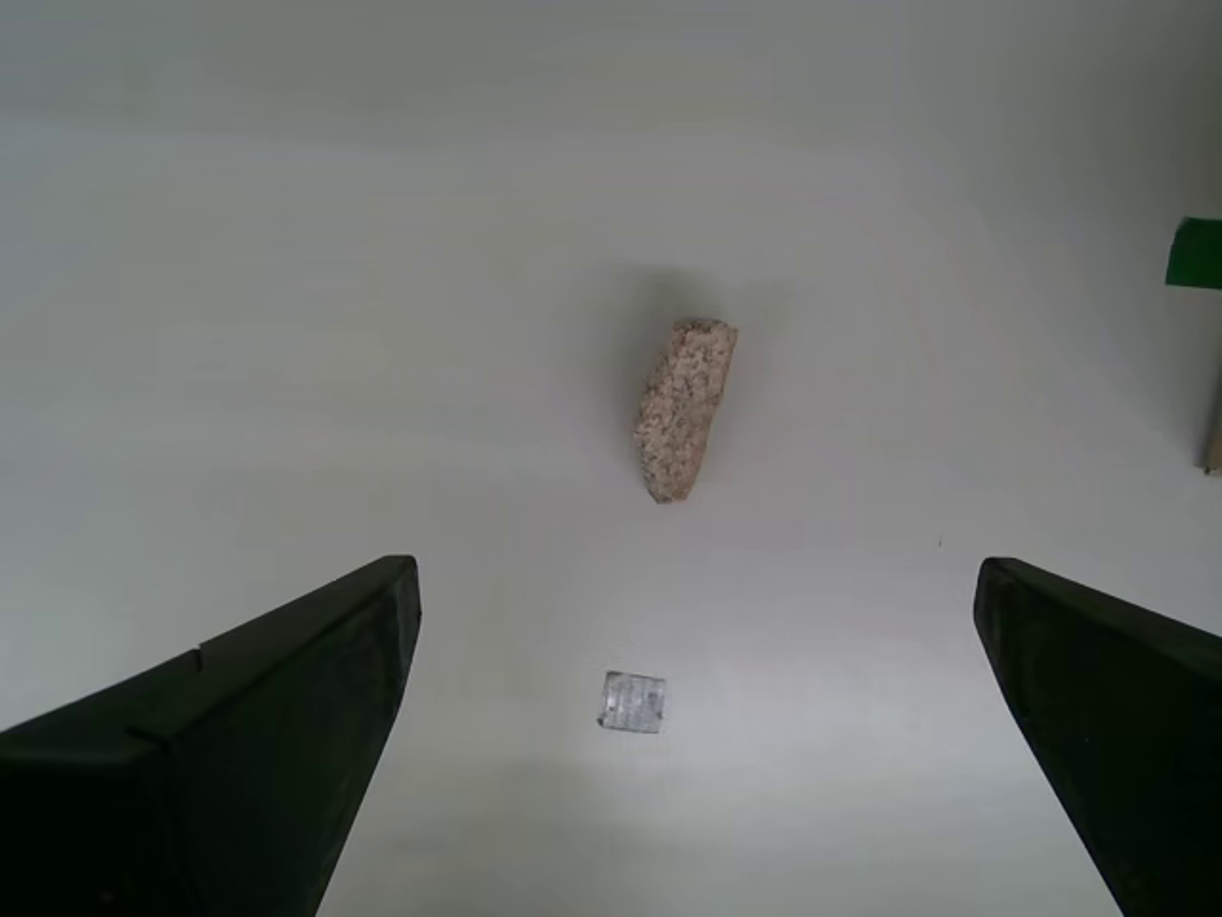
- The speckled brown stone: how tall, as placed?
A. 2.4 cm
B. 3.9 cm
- B.
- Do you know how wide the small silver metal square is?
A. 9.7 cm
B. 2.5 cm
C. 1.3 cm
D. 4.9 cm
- B.
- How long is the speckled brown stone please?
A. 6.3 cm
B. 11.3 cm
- A.
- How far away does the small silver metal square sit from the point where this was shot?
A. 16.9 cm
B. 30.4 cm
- B.
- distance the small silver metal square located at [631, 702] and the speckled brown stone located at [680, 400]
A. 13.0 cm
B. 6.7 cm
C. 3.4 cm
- A.
